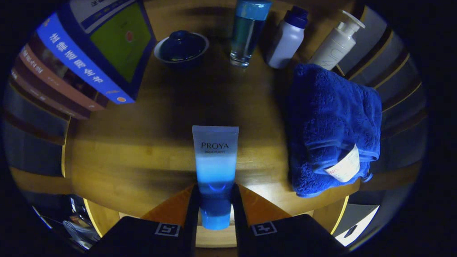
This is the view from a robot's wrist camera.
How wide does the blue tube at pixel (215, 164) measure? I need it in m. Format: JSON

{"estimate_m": 0.034}

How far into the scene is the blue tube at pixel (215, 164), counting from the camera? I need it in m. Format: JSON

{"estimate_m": 0.118}

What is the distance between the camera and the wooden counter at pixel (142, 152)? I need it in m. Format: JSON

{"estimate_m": 0.168}

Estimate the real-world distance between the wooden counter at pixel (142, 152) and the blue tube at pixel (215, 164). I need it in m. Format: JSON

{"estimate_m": 0.106}

